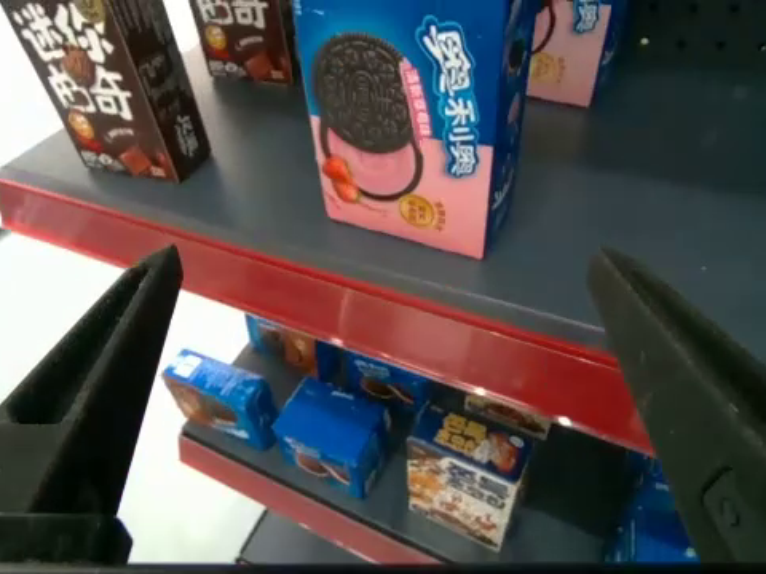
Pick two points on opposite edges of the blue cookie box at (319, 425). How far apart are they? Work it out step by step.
Actual size ~ 12.5 cm
Edges: (284, 407), (383, 459)
Size in pixels = sqrt((383 - 284)**2 + (459 - 407)**2) = 112 px
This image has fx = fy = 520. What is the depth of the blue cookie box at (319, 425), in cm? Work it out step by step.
Distance from the camera = focal length * actual size / size in pixels = 520 * 12.5 / 112 = 58.0 cm
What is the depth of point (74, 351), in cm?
9.2
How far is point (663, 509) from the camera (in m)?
0.436
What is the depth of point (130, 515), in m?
1.139
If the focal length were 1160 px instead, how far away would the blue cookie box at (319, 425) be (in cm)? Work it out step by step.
Distance from the camera = focal length * actual size / size in pixels = 1160 * 12.5 / 112 = 129.5 cm
